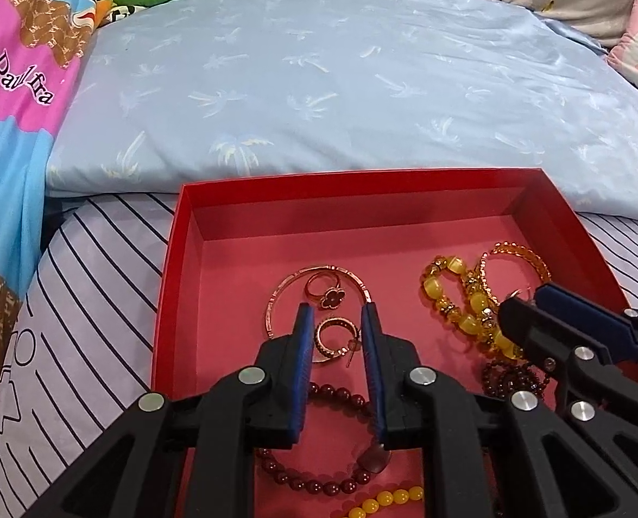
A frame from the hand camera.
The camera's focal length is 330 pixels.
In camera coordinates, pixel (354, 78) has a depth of 27.5 cm.
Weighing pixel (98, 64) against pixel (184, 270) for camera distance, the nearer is pixel (184, 270).
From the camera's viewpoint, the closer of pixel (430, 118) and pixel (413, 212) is pixel (413, 212).
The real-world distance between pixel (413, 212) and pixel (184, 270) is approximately 14.4 cm.
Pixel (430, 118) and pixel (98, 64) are 38.8 cm apart.
